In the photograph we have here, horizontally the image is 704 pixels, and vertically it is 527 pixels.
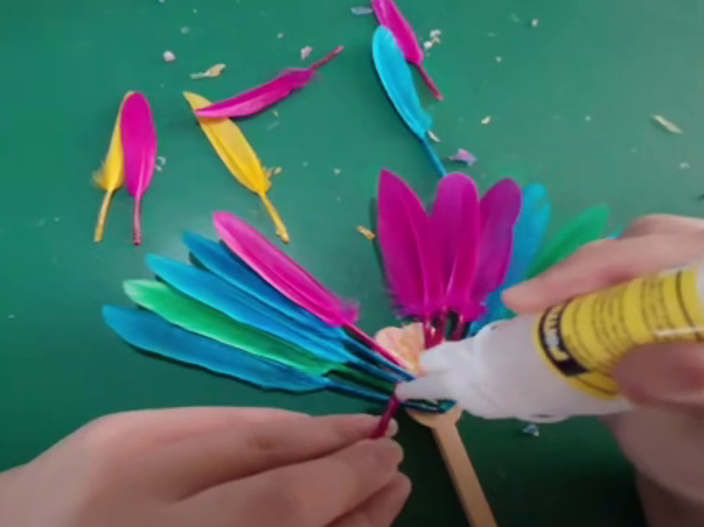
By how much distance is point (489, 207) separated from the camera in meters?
0.227

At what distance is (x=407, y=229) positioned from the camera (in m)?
0.225

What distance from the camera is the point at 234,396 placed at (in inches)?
8.03

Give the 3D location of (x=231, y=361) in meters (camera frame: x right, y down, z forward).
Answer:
(-0.045, 0.048, 0.193)

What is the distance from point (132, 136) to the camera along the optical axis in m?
0.225

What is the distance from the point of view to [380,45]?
0.269 metres

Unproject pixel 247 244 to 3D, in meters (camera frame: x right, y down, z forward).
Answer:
(-0.043, -0.010, 0.204)

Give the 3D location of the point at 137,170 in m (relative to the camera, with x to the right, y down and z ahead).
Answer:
(-0.099, -0.057, 0.221)

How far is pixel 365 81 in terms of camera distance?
263mm

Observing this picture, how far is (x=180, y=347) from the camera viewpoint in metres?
0.188

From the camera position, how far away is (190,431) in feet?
0.423

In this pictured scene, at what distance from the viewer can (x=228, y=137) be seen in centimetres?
23.7
